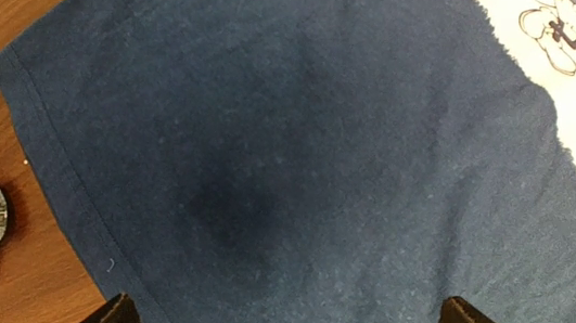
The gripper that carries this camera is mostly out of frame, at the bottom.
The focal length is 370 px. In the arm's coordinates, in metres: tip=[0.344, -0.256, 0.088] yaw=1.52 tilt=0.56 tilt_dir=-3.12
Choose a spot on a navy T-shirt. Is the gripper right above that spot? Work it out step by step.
Navy T-shirt: at (327, 114)
Where the gripper would land: (296, 263)
Gap right in the picture ≈ 0.015 m
Gap up in the picture ≈ 0.073 m
Picture right, in the arm's axes = (cos(yaw), sin(yaw)) = (cos(1.52), sin(1.52)) = (0.051, 0.999)
Picture up, in the arm's axes = (-sin(yaw), cos(yaw)) = (-0.999, 0.051)
Move = gap right · picture right + gap up · picture up = 0.015 · (0.051, 0.999) + 0.073 · (-0.999, 0.051) = (-0.072, 0.019) m
Target = tip + move = (0.344, -0.256) + (-0.072, 0.019) = (0.272, -0.237) m
Length of the move = √((-0.072)² + 0.019²) = 0.074 m
Lined up (within 0.02 m)? 0.074 ≥ 0.02, so no
